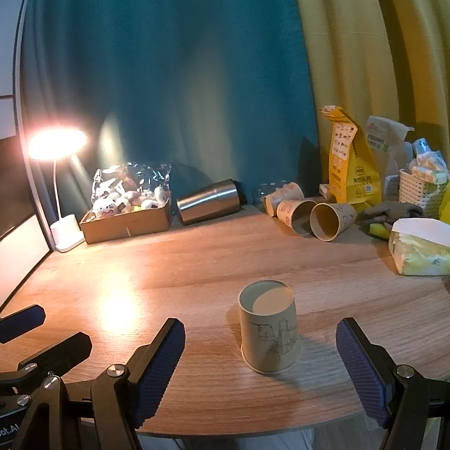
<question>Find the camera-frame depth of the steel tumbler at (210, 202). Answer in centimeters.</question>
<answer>59.8cm</answer>
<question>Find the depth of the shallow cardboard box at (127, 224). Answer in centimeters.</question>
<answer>56.0cm</answer>
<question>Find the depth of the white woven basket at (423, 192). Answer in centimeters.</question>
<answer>42.2cm</answer>
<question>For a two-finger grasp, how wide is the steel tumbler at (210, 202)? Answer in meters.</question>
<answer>0.083m</answer>
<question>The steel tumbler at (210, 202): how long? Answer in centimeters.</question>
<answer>16.1cm</answer>
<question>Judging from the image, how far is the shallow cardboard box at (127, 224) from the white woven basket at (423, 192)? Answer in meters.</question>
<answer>0.690m</answer>
